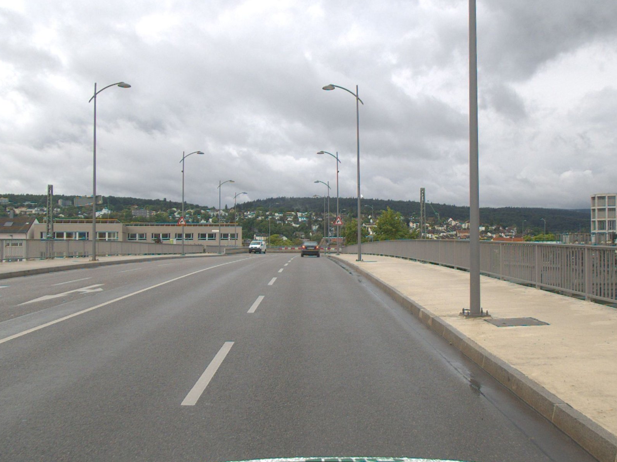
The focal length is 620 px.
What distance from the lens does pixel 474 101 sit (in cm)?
978

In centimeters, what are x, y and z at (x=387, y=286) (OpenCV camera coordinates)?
(204, 137, 1599)

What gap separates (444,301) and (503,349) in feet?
15.3

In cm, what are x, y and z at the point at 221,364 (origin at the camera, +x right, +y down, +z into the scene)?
(-103, 152, 748)

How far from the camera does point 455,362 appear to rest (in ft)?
25.4

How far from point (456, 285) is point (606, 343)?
277 inches

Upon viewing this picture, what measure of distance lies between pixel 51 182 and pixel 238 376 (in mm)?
69516

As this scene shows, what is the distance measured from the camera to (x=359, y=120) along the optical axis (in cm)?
3181

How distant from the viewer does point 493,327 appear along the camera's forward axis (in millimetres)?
9346

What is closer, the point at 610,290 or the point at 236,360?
the point at 236,360

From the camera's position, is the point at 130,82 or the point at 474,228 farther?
the point at 130,82

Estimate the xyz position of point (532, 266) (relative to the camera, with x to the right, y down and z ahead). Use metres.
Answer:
(5.09, 0.78, 14.06)

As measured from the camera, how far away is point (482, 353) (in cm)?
751

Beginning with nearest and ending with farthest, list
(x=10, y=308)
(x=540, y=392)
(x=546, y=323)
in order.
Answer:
(x=540, y=392) < (x=546, y=323) < (x=10, y=308)

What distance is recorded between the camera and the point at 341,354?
813 centimetres

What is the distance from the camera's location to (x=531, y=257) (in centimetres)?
1406

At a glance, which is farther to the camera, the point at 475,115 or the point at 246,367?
the point at 475,115

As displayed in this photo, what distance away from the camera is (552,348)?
756 cm

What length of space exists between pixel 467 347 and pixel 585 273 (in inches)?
182

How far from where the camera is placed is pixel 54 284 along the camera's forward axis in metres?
17.1

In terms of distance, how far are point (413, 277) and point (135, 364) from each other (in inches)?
466

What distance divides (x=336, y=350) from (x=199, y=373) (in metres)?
2.11

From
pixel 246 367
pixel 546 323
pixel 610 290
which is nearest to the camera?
pixel 246 367
